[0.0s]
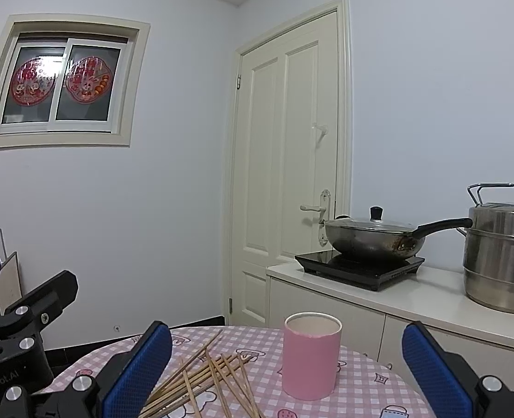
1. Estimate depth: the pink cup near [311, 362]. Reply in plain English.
I'd say 0.32 m.
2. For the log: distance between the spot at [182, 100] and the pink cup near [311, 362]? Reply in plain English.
Close to 1.76 m.
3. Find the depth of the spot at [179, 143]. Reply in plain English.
The spot at [179, 143] sits about 1.73 m away.
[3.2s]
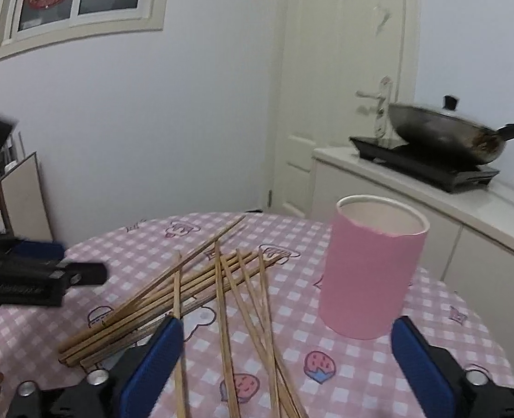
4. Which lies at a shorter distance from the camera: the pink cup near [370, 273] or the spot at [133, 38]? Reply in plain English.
The pink cup near [370, 273] is closer to the camera.
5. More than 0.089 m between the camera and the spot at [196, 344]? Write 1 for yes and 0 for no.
1
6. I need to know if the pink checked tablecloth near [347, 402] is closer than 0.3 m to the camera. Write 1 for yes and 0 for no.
1
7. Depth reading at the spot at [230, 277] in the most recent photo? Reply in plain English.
I'd estimate 0.29 m.
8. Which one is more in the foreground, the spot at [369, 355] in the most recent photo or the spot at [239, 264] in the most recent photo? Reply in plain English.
Closer: the spot at [369, 355] in the most recent photo
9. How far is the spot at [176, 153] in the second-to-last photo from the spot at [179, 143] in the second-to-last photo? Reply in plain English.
I'd say 0.07 m.
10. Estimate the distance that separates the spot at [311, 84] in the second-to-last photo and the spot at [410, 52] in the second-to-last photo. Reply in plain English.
About 0.54 m apart.
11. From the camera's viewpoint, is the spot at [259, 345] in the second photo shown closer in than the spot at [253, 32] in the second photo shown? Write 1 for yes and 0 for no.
1
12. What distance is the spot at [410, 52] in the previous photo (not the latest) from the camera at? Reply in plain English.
Estimated at 0.92 m.
